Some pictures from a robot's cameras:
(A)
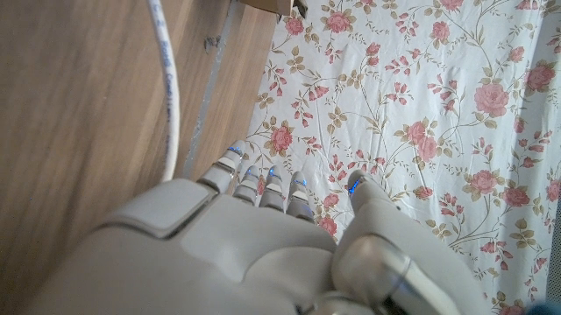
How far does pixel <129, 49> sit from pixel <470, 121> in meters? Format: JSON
{"value_m": 0.710}

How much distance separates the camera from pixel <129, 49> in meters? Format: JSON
{"value_m": 0.121}

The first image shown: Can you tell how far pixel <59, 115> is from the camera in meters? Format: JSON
{"value_m": 0.093}

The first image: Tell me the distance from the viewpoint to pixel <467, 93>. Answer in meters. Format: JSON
{"value_m": 0.520}

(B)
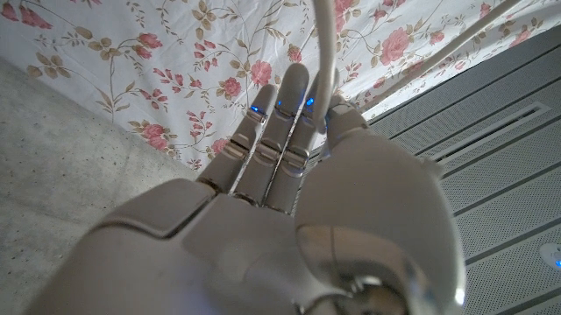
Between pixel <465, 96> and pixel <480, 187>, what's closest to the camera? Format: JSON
{"value": "pixel <480, 187>"}

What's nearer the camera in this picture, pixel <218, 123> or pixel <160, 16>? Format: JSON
{"value": "pixel <160, 16>"}

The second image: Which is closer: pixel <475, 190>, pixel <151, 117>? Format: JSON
{"value": "pixel <151, 117>"}

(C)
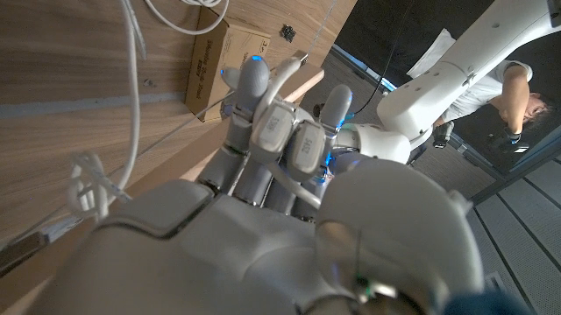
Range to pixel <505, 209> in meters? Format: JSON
{"value_m": 1.557}

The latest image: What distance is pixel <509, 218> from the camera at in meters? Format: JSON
{"value_m": 1.472}

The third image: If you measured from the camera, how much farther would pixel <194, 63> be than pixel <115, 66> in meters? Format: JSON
{"value_m": 0.094}

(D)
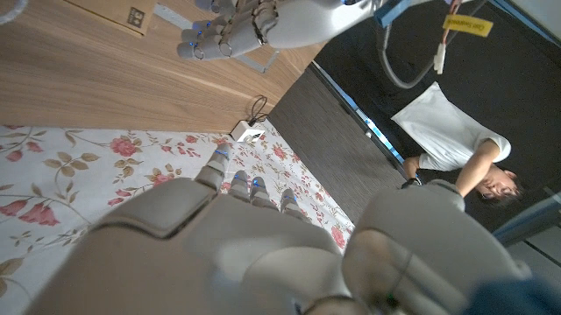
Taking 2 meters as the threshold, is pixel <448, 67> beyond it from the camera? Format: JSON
{"value": false}

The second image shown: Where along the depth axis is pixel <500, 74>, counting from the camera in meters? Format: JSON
{"value_m": 1.411}

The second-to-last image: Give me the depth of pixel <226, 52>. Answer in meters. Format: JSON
{"value_m": 0.382}

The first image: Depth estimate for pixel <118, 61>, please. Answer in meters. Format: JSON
{"value_m": 0.116}

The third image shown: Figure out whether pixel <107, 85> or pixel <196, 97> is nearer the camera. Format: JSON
{"value": "pixel <107, 85>"}

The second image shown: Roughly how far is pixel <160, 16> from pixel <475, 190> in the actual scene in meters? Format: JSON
{"value_m": 1.613}

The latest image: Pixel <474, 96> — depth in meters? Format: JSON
{"value_m": 1.324}

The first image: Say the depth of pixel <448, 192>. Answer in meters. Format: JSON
{"value_m": 0.513}

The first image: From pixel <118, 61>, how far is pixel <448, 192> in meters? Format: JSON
{"value_m": 0.675}

